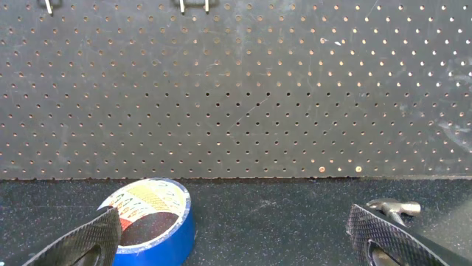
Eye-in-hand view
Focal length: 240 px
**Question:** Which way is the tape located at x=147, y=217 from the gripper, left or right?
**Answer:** left

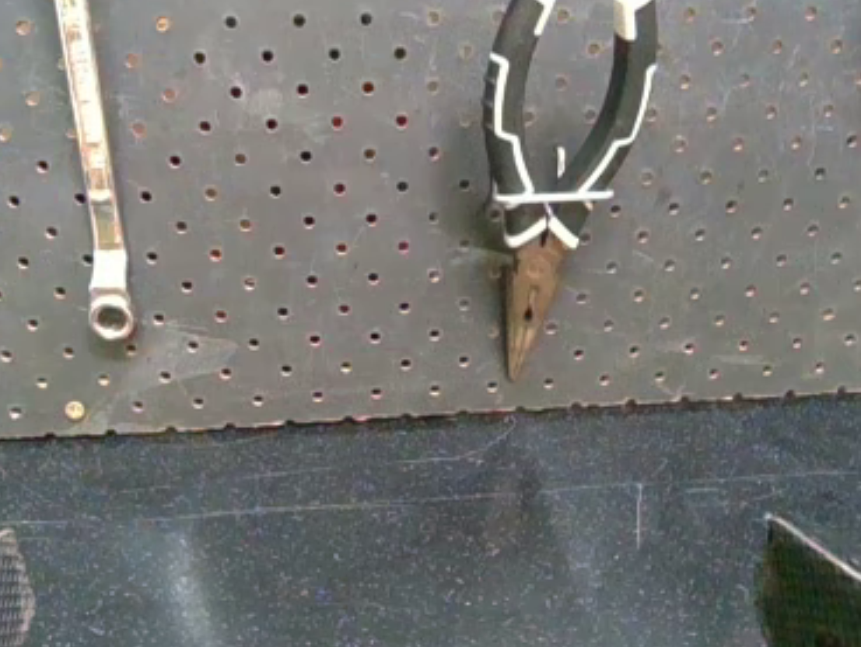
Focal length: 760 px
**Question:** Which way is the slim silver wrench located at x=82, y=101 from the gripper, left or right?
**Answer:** left

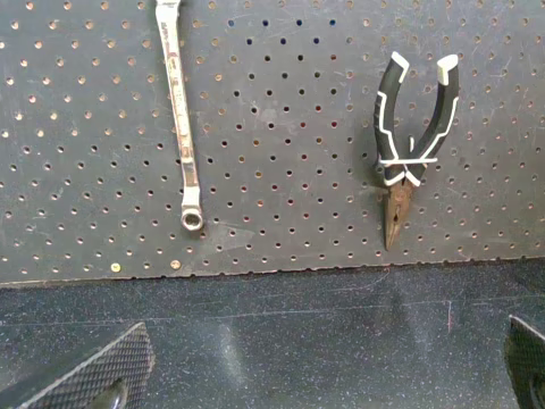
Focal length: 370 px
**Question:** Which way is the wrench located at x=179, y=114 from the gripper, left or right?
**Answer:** left

